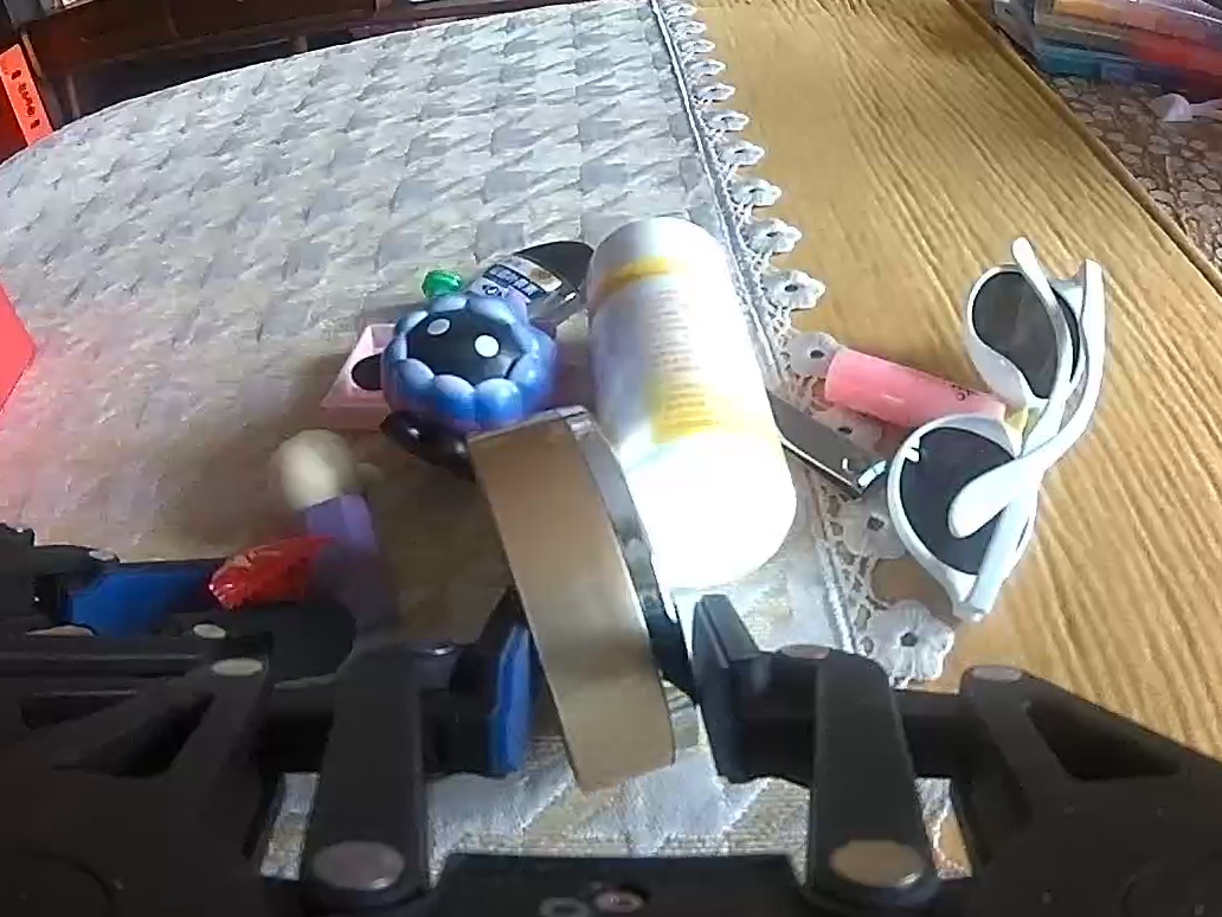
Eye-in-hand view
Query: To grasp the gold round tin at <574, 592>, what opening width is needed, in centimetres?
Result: About 1.6 cm
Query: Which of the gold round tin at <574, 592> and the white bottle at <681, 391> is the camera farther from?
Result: The white bottle
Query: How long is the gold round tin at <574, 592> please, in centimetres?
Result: About 5.8 cm
